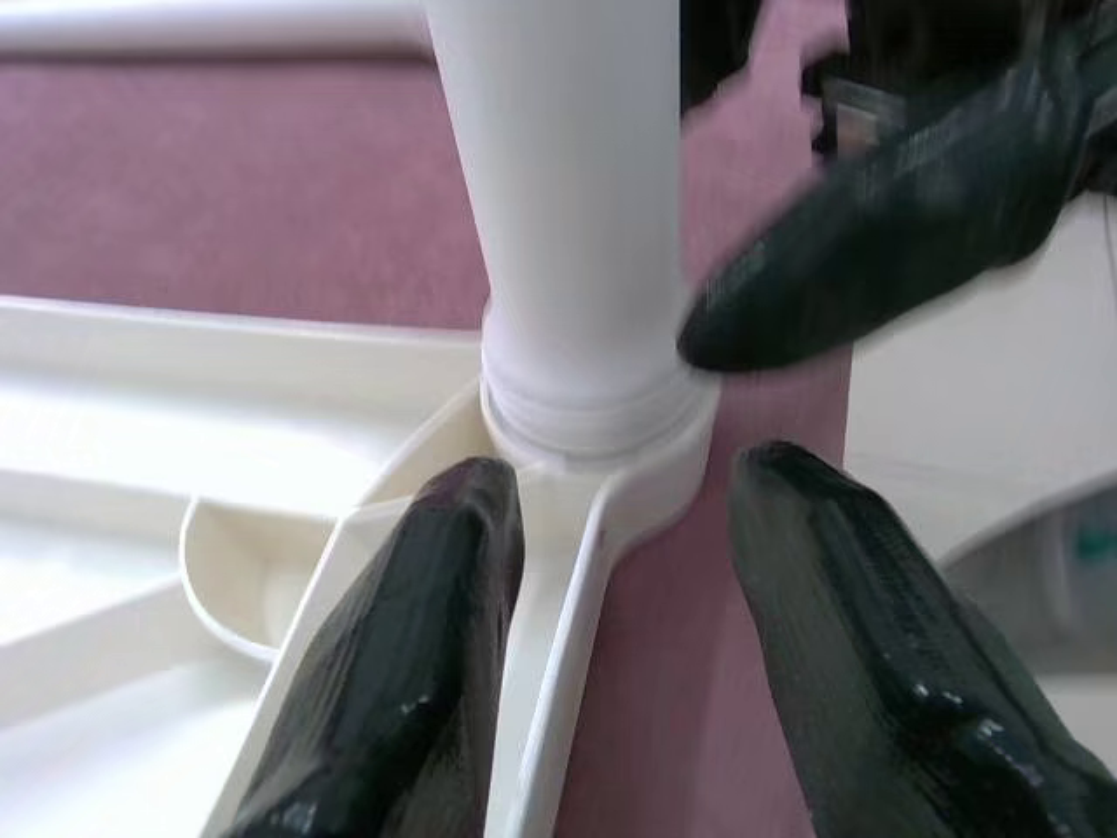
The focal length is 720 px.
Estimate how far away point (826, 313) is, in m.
0.104
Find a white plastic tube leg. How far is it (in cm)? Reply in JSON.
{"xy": [561, 88], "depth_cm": 10.8}
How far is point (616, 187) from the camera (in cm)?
12.2
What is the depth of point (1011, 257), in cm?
10.3
